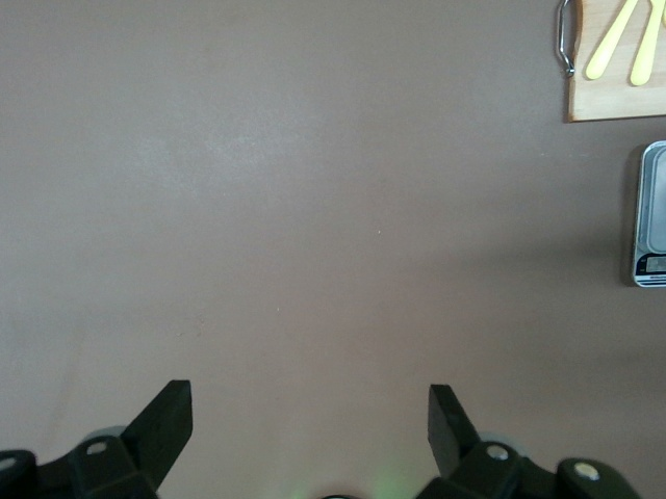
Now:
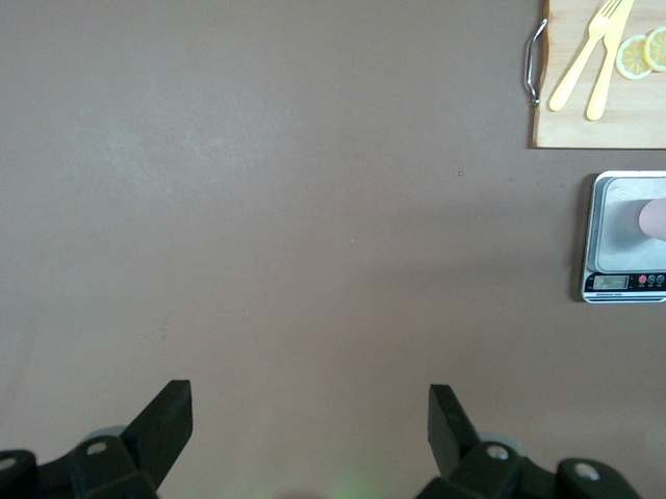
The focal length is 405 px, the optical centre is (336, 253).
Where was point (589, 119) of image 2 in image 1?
[633, 84]
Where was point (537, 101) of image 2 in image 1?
[572, 70]
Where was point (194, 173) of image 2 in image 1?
[218, 172]
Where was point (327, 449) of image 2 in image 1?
[364, 444]
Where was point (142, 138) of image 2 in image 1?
[167, 142]
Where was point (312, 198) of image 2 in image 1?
[336, 190]
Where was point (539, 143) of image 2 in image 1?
[576, 116]
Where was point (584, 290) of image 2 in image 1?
[635, 273]
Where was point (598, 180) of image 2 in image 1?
[648, 151]
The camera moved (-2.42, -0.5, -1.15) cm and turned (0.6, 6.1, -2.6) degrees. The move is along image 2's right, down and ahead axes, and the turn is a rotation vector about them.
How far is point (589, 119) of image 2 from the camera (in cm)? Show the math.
Same point in image 1: (633, 84)
Lens distortion: small
With the camera's turn undone = (633, 84) rotated by (-0.6, -6.1, 2.6) degrees = (577, 112)
Shift in x = 577 - 589 = -12 px
Pixels from centre = 577 - 336 = 241 px
Depth = (focal length * move right - pixels from centre * move ahead) / shift = (405 * (-2.42) - 241 * (-1.15)) / (-12) = (-980.1 - (-277.15)) / (-12) = -702.95 / (-12) = 58.6 cm
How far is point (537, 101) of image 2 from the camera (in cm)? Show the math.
Same point in image 1: (572, 70)
Lens distortion: small
With the camera's turn undone = (572, 70) rotated by (-0.6, -6.1, 2.6) degrees = (524, 94)
Shift in x = 524 - 537 = -13 px
Pixels from centre = 524 - 336 = 188 px
Depth = (focal length * move right - pixels from centre * move ahead) / shift = (405 * (-2.42) - 188 * (-1.15)) / (-13) = (-980.1 - (-216.2)) / (-13) = -763.9 / (-13) = 58.8 cm
